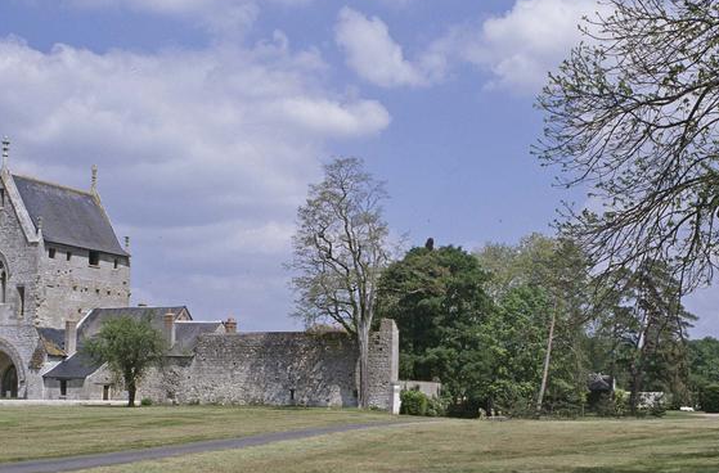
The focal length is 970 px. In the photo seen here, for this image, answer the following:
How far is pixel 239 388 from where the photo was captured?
54869mm

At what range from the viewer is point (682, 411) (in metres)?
59.8

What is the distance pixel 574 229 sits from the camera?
1148 centimetres

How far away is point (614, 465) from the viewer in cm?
1666

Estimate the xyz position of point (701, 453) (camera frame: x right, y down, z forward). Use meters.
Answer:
(6.97, 4.42, 19.55)

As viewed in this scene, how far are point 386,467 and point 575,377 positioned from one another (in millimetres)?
33800

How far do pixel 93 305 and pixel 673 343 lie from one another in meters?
39.6

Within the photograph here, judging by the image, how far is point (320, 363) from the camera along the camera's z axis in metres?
52.6

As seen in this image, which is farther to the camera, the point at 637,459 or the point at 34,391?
the point at 34,391

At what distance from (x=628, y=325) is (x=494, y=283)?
55.4 metres

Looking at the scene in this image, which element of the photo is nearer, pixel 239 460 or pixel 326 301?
pixel 239 460

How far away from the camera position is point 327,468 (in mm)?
16517

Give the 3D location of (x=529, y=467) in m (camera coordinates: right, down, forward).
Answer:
(2.92, 3.96, 16.62)

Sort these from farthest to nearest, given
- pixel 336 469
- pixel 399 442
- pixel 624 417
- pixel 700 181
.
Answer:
pixel 624 417 > pixel 399 442 > pixel 336 469 > pixel 700 181

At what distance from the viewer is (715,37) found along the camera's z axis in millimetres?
10653

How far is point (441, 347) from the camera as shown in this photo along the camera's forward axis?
173 feet

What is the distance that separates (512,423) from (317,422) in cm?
784

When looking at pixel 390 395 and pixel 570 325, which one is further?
pixel 390 395

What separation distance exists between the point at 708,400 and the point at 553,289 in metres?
56.5

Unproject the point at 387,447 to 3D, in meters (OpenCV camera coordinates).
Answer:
(0.67, 4.92, 22.71)

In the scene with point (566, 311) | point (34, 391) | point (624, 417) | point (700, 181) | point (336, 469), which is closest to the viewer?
point (700, 181)

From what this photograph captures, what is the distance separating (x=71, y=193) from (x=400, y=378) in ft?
106

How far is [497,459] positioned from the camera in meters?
19.0
